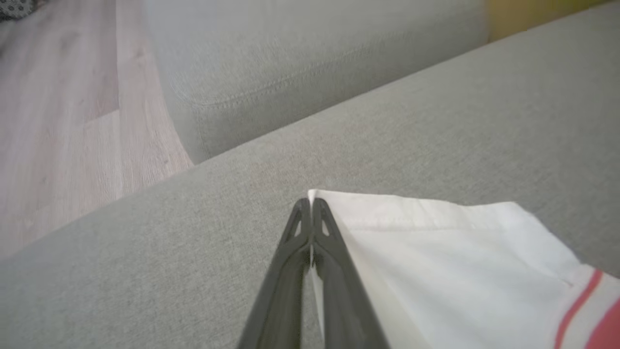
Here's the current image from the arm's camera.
Q: Judge whether the white sleeve at 435,252 lies more than 6.2 cm away from the camera.
a. No b. Yes
A: b. Yes
Q: What's the range from the camera to pixel 179,192?
a. 19.8 cm b. 11.1 cm
A: a. 19.8 cm
Q: Based on this photo, what's the distance between the white sleeve at 435,252 and pixel 414,26?
a. 62.3 cm b. 34.9 cm
A: b. 34.9 cm
Q: Distance of pixel 162,253 from the lens?
a. 46.9 cm b. 16.4 cm c. 23.3 cm d. 33.0 cm
A: b. 16.4 cm
Q: In this picture, how far from the camera is pixel 214,128?
a. 31.1 cm b. 18.9 cm
A: a. 31.1 cm
Q: Pixel 130,41 and pixel 214,128: distance?
a. 179.1 cm b. 119.7 cm
A: b. 119.7 cm
Q: Which of these is closer to the viewer: pixel 130,41 or pixel 553,53?
a. pixel 130,41 b. pixel 553,53
A: b. pixel 553,53
Q: Camera distance of pixel 414,26?
a. 21.1 cm b. 55.3 cm c. 34.1 cm d. 89.6 cm
A: c. 34.1 cm
